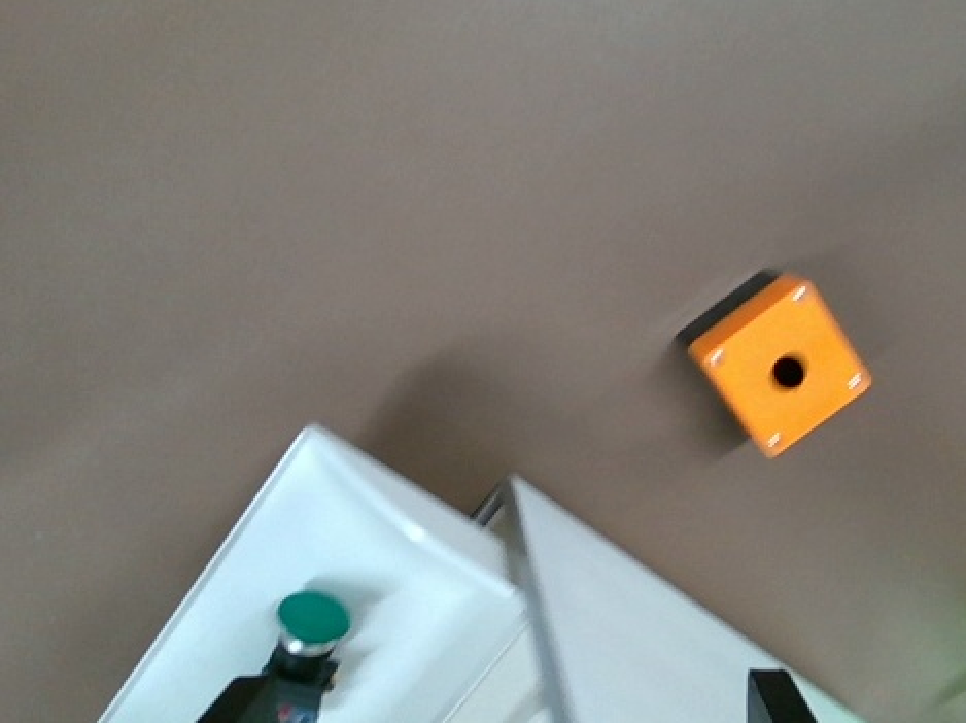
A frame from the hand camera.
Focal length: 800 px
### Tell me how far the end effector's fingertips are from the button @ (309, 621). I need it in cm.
27.9 cm

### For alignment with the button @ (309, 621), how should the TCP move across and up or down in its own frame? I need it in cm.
left: 11.8 cm, down: 8.4 cm

